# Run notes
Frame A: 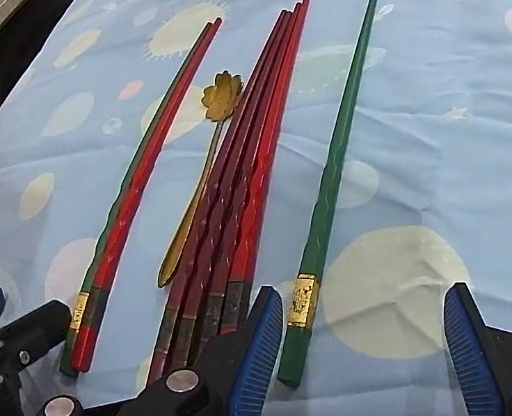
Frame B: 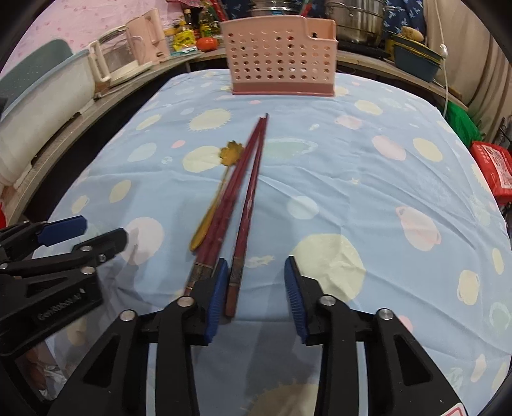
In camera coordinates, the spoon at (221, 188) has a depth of 176 mm.
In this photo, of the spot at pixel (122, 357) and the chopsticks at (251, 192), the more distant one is the chopsticks at (251, 192).
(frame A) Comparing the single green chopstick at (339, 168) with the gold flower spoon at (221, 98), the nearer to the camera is the single green chopstick.
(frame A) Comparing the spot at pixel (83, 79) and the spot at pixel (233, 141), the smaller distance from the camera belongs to the spot at pixel (233, 141).
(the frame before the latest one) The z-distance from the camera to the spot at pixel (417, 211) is 156 mm.
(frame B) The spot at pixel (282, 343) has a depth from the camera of 99 mm.
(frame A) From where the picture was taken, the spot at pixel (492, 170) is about 152 mm away.
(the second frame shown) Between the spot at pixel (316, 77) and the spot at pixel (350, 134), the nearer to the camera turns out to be the spot at pixel (350, 134).
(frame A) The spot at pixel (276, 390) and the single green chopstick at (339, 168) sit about 93 mm from each other.
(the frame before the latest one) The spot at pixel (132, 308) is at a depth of 184 mm.
